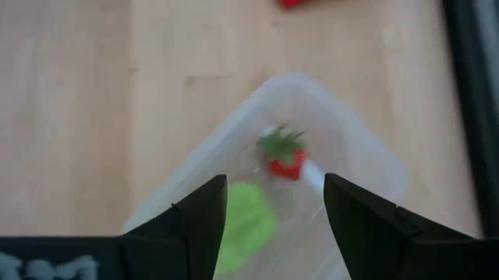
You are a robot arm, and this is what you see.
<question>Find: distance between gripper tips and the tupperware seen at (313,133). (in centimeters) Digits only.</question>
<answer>12.6</answer>
